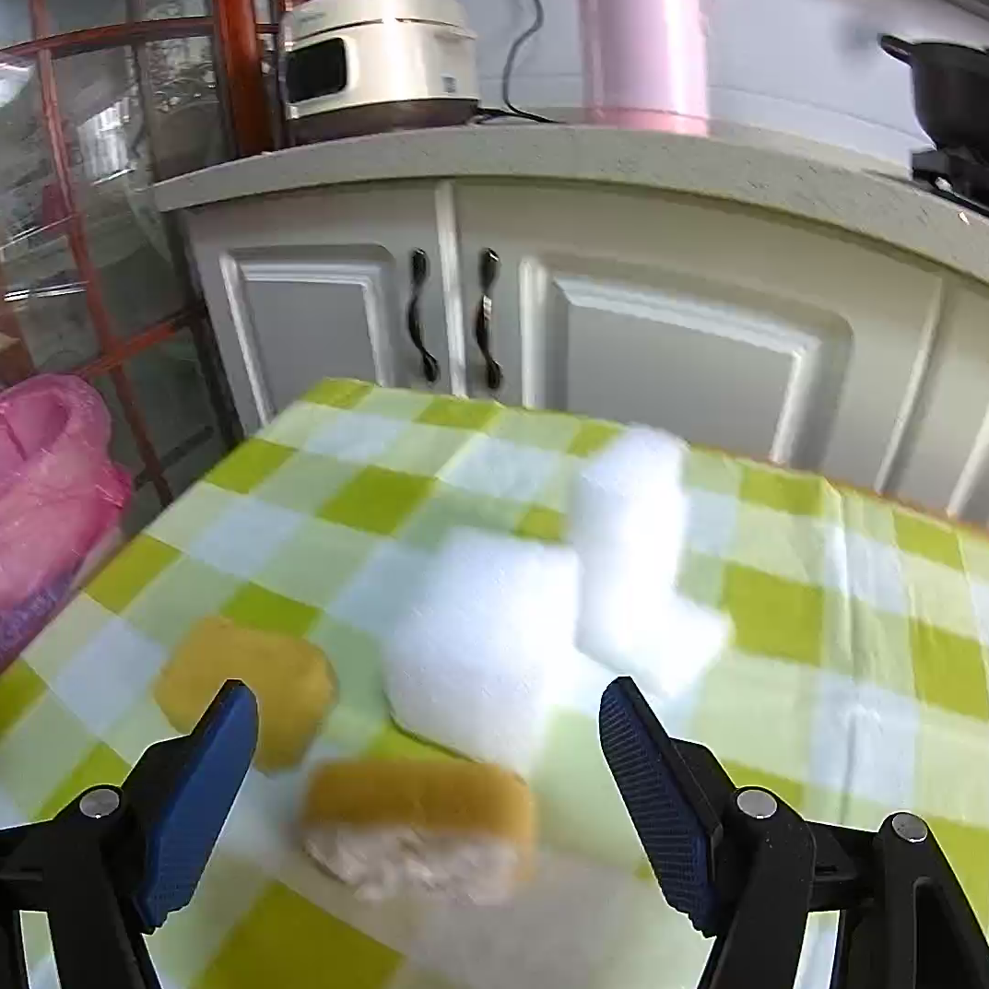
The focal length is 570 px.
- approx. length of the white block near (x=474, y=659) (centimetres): 7.8
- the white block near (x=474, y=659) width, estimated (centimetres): 5.3
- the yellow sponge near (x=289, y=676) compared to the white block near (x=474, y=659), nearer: white block
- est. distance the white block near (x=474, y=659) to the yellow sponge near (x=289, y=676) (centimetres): 7.7
